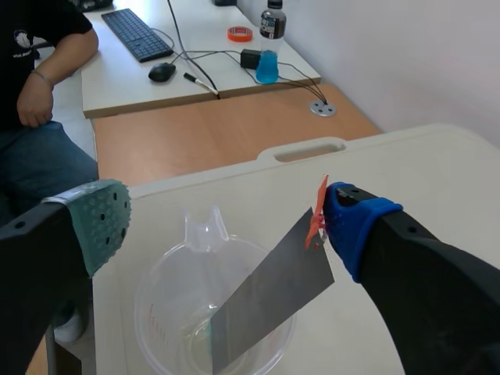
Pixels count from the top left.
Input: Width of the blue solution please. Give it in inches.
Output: approx. 2.3 in
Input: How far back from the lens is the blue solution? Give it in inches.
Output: approx. 35.2 in
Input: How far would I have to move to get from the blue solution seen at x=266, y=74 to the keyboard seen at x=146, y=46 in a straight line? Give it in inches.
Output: approx. 16.1 in
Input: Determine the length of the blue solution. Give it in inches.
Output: approx. 3.6 in
